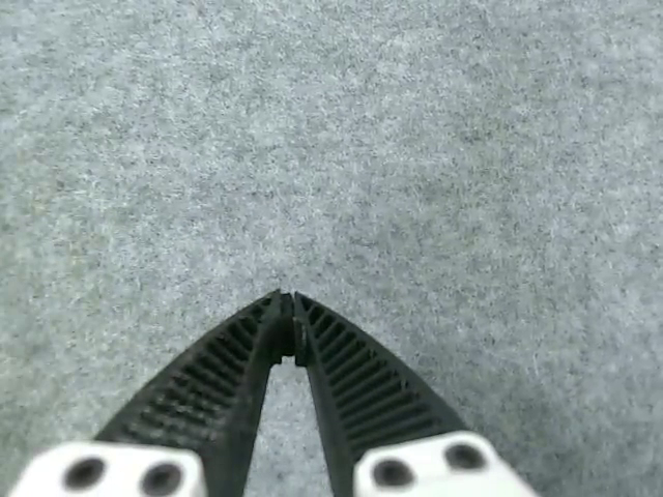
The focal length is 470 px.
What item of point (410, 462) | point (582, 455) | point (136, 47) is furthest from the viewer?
point (136, 47)

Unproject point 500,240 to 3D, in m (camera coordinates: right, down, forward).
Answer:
(0.069, 0.000, 0.184)

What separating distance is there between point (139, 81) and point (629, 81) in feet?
0.68

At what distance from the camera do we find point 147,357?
17.5cm

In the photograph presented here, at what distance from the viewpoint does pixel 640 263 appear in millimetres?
181

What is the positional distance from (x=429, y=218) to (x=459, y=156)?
0.03 meters

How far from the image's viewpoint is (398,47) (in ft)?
0.66

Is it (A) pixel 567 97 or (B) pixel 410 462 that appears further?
(A) pixel 567 97

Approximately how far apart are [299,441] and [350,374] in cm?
8.2

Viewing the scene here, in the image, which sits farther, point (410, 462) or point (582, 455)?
point (582, 455)

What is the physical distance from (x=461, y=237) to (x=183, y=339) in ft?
0.37

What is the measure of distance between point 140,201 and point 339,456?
139 mm

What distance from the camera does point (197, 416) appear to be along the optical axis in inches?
3.38

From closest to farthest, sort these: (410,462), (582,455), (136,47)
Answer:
(410,462) < (582,455) < (136,47)

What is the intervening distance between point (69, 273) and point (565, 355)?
190 mm

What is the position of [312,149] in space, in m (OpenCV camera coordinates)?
(-0.005, -0.038, 0.192)

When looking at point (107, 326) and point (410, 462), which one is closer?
point (410, 462)

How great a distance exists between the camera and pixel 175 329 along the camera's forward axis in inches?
6.98

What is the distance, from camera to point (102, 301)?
18.0 cm

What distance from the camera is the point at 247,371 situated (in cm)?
10.0

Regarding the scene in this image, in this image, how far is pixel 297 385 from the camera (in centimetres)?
17.3

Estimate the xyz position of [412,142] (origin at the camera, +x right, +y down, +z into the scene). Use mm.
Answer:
(36, -41, 193)

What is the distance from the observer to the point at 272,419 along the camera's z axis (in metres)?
0.17
